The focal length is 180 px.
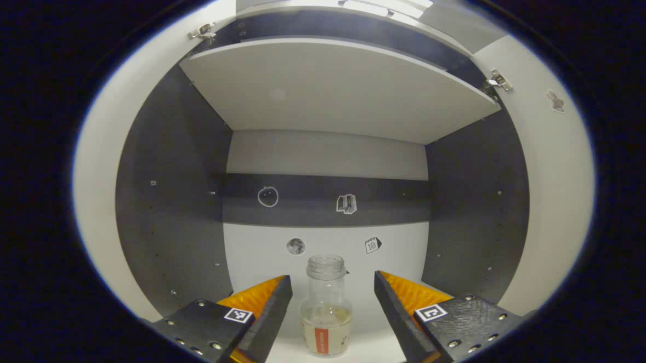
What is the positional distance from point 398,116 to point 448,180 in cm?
20.8

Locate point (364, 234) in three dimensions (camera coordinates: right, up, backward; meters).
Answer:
(0.094, -0.137, -0.370)

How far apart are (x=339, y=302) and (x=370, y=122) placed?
0.35 meters

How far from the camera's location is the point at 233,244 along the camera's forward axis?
0.33m

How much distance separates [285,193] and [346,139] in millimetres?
197

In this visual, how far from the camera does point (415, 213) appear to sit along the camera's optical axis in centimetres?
39.2

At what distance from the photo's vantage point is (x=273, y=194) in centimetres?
35.6

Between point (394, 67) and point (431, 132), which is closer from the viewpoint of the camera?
point (394, 67)

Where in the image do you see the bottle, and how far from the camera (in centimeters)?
(325,310), 13.9 centimeters

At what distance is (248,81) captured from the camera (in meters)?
0.20

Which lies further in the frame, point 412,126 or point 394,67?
point 412,126

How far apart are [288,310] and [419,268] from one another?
362 millimetres

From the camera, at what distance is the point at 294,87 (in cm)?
22.3

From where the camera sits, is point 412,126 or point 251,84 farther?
point 412,126

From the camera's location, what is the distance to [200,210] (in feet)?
0.80

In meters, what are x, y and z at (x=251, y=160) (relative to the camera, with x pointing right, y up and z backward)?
(-0.156, 0.052, -0.360)

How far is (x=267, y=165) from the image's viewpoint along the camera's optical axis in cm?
36.4

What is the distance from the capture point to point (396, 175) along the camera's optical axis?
1.316 feet

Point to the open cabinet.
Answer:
(168, 168)
